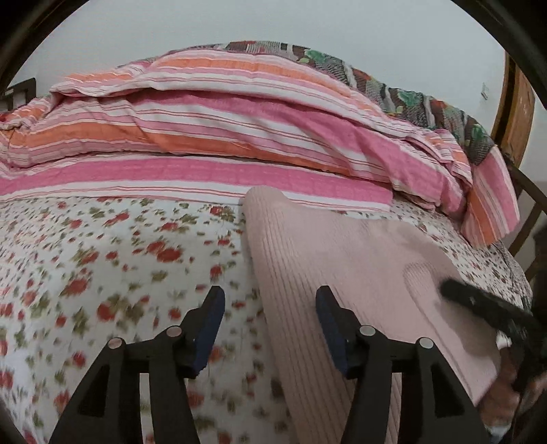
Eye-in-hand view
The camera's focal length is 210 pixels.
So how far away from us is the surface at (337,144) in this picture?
It's about 31.7 cm away.

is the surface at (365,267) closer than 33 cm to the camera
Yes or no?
Yes.

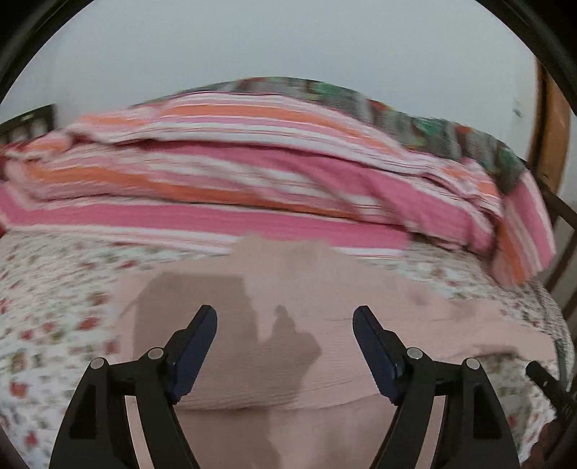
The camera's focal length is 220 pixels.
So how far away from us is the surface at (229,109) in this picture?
It's about 32.8 cm away.

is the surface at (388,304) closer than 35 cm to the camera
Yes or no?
Yes.

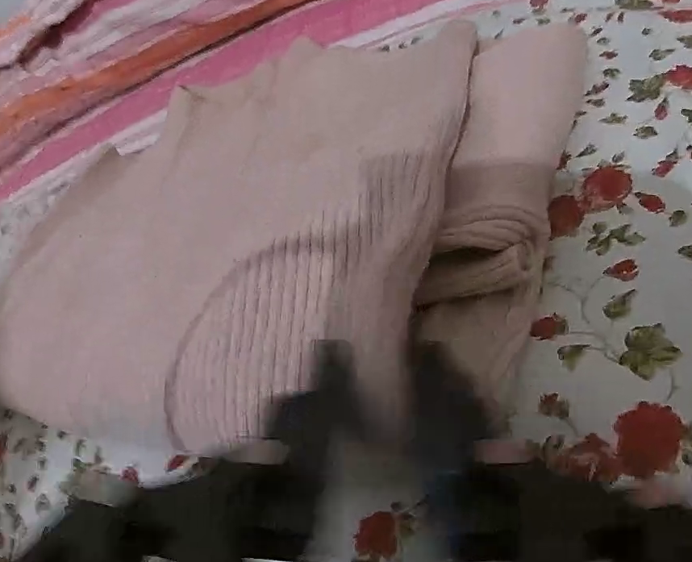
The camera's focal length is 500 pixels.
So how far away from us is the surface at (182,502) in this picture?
It's about 7.4 cm away.

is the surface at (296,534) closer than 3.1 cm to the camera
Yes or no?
No.

